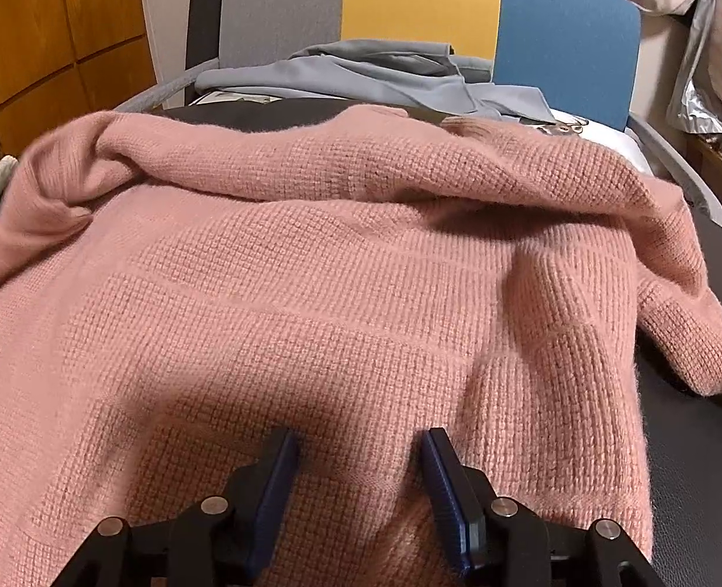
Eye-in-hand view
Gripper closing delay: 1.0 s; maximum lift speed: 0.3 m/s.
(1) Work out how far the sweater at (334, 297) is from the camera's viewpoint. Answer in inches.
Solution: Estimated at 6.5 in.
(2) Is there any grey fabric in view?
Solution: Yes, there is.
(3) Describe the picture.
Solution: A pink knitted garment is spread over a black surface in front of two dark gripper fingers, with a folded grey cloth and grey, yellow and blue panels behind it.
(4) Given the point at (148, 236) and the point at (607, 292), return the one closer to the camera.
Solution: The point at (607, 292), it seems.
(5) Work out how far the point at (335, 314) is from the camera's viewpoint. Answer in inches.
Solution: 6.2 in or so.
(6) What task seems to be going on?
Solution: The gripper seems to be handling or folding clothing.
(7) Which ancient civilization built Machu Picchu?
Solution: The Inca
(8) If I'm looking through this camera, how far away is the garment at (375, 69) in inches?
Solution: Its depth is about 27.0 in.
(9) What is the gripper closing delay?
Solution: 1.0 s
